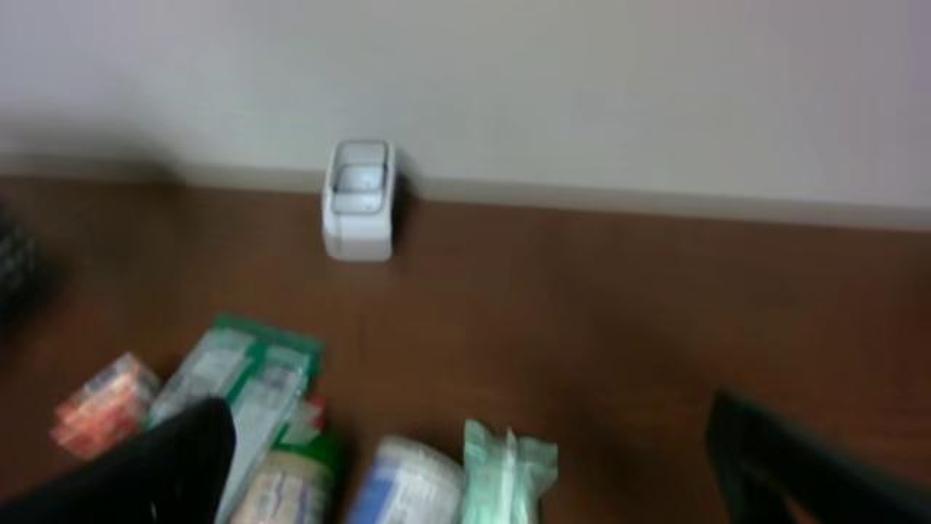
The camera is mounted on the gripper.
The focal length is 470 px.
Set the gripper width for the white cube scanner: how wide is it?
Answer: About 9.5 centimeters
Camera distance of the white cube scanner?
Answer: About 62.9 centimeters
